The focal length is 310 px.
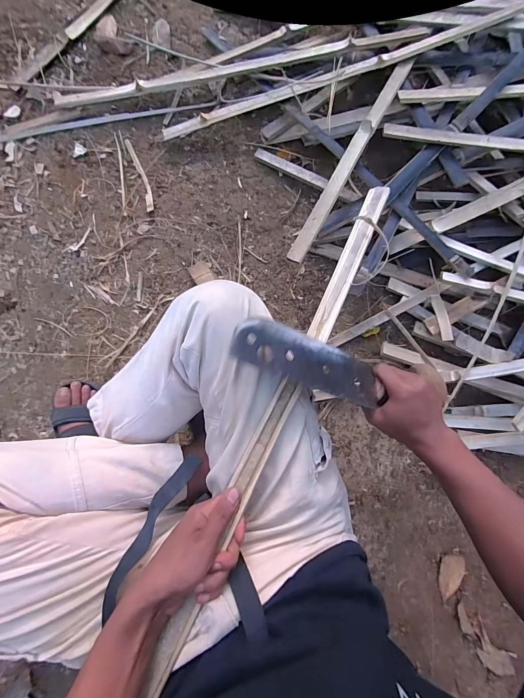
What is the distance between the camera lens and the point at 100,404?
49.9cm

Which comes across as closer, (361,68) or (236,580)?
(236,580)

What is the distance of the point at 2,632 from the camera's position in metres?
0.318

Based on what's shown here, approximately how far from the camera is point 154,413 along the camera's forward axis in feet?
1.406

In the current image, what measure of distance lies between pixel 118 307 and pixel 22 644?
546 mm

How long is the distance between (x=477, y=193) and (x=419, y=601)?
0.934 m

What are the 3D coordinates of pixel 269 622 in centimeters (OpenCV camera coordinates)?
(0.8, 28.2, 31.5)

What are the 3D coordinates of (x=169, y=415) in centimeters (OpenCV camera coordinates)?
(-13.3, 9.7, 44.2)

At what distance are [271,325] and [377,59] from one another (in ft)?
2.564

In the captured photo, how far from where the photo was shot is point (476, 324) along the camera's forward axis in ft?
2.305

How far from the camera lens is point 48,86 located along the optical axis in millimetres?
731

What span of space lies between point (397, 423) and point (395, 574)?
0.473 m

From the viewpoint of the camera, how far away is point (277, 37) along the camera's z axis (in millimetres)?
753

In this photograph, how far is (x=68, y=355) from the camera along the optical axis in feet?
2.152

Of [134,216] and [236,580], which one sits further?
[134,216]

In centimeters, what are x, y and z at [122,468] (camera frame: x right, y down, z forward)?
(-18.9, 16.2, 41.2)

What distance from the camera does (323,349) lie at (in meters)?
0.391

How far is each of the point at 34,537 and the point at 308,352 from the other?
1.209 ft

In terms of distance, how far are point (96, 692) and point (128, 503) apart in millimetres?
180

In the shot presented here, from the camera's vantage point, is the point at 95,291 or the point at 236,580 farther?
the point at 95,291

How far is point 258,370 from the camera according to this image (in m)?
0.367

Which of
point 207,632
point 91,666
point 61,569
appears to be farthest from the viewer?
point 61,569

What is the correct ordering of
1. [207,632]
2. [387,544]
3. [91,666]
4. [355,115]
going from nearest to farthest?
[91,666] → [207,632] → [387,544] → [355,115]
